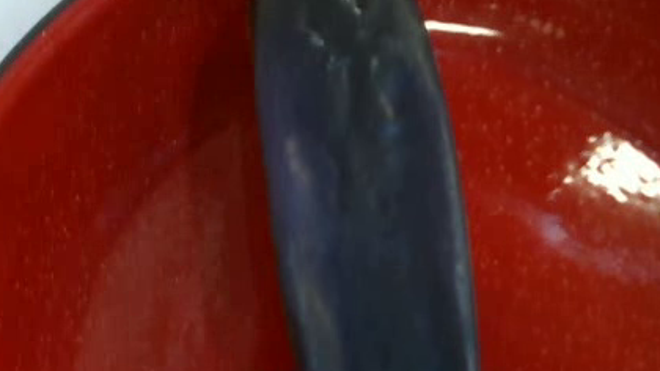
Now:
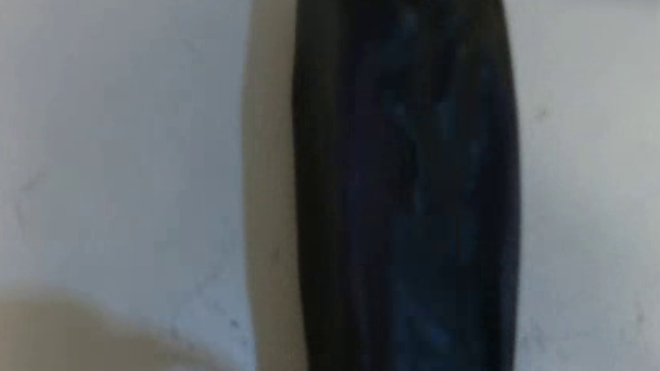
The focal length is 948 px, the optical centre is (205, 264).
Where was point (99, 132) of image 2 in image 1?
out of view
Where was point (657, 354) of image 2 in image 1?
out of view
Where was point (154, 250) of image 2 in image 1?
out of view
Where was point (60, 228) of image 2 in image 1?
out of view
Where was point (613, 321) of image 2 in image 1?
out of view
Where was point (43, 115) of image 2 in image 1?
out of view
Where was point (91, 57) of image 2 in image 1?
out of view
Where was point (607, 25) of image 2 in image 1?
out of view
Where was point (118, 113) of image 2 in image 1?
out of view
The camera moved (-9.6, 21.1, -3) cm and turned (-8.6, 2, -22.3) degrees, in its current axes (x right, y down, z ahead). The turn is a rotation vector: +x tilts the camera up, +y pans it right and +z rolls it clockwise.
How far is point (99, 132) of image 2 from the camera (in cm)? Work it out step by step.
Same point in image 1: out of view, so can't triangulate
Estimated depth ≈ 21.6 cm
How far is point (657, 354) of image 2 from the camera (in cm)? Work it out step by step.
Same point in image 1: out of view, so can't triangulate
Estimated depth ≈ 22.2 cm
